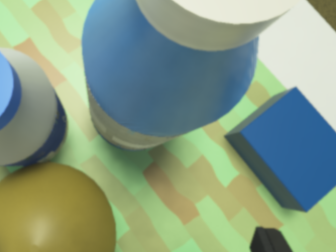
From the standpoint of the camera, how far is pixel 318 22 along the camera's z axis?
9.77 inches

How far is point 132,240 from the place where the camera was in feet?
0.683

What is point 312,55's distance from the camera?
0.244 metres

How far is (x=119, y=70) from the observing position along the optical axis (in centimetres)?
8.7

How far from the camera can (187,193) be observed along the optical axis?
217 millimetres

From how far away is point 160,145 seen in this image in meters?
0.218

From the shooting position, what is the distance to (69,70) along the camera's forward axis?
0.212 meters

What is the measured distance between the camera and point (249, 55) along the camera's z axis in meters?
0.088

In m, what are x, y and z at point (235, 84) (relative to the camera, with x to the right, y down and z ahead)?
(0.017, -0.011, 0.093)

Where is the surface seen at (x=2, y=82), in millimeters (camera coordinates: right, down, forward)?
(-50, -13, 101)

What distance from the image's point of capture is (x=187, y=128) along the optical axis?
103 millimetres
